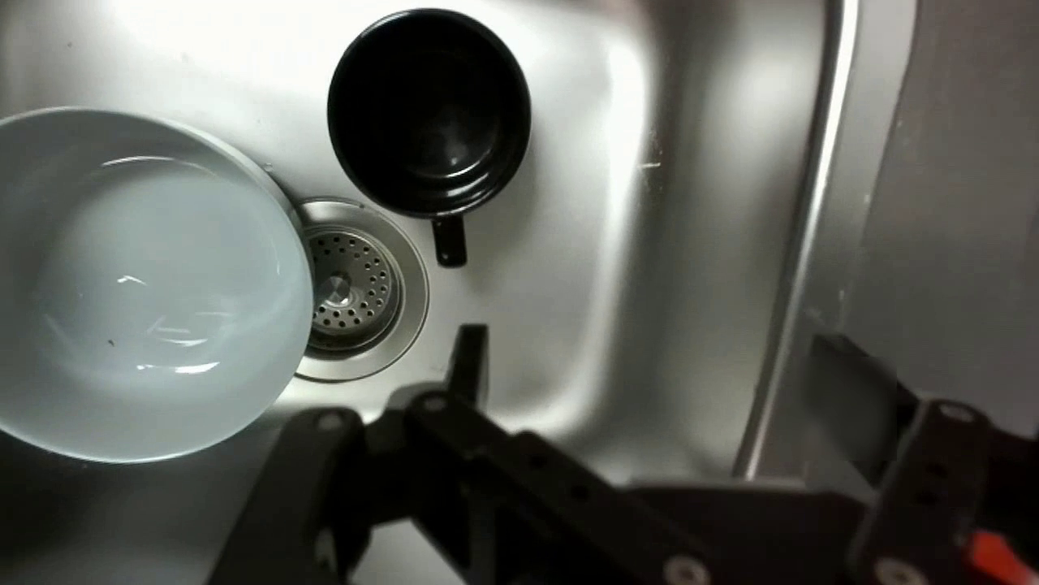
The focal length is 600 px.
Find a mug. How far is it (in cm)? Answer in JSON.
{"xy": [429, 114], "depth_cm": 28.5}
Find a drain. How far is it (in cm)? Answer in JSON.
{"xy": [349, 283], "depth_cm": 37.4}
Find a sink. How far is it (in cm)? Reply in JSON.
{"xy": [821, 162], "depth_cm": 25.5}
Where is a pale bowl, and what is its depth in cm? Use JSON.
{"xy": [155, 283], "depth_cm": 35.5}
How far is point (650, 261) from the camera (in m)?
0.396
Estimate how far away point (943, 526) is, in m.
0.077
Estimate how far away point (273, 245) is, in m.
0.359
